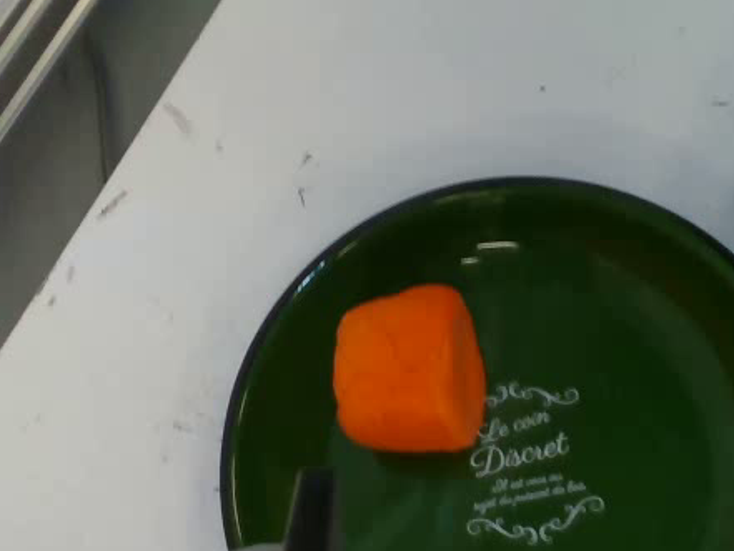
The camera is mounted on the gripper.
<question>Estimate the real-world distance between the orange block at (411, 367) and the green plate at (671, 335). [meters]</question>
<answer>The straight-line distance between the orange block at (411, 367) and the green plate at (671, 335) is 0.110 meters.</answer>
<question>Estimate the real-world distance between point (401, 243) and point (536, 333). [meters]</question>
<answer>The straight-line distance between point (401, 243) and point (536, 333) is 0.068 meters.</answer>
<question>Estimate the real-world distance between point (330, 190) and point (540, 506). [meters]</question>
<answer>The straight-line distance between point (330, 190) and point (540, 506) is 0.177 meters.</answer>
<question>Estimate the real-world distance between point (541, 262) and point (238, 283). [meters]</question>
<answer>The straight-line distance between point (541, 262) and point (238, 283) is 0.139 meters.</answer>
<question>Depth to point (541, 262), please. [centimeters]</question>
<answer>The camera sees point (541, 262) at a depth of 42.4 centimeters.</answer>
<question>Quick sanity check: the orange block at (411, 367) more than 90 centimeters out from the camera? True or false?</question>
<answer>False.</answer>
